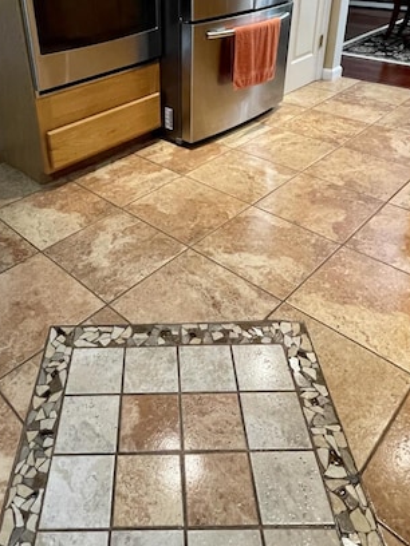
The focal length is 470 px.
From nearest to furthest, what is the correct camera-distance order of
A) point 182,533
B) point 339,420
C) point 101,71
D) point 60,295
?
point 182,533 → point 339,420 → point 60,295 → point 101,71

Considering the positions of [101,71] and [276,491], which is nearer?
[276,491]

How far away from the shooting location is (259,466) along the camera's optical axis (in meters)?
1.24

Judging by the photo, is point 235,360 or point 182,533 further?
point 235,360

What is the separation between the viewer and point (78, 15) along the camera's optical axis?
1777 millimetres

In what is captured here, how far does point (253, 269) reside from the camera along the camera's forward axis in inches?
69.4

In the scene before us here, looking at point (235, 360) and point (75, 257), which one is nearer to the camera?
point (235, 360)

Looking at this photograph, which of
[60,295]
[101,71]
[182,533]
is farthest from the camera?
[101,71]

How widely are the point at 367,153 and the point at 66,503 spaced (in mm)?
2142

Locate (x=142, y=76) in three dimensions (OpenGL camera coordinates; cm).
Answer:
(-32, 101, -222)

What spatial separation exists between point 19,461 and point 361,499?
77 cm

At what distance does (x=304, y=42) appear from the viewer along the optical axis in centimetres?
314

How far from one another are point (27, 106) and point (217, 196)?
95 cm

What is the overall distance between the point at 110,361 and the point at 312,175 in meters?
1.41

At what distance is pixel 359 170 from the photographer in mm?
2373

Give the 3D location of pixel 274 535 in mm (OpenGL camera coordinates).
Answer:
(128, -510, -1133)

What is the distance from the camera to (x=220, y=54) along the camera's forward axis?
2.28 metres

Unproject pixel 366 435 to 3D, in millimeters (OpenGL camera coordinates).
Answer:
(379, -367, -1318)

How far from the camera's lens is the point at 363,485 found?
123cm

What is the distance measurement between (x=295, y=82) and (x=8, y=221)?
2311 mm

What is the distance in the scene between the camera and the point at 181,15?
2063 mm

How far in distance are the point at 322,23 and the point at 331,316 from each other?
99.4 inches

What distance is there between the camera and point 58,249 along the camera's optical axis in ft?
5.91
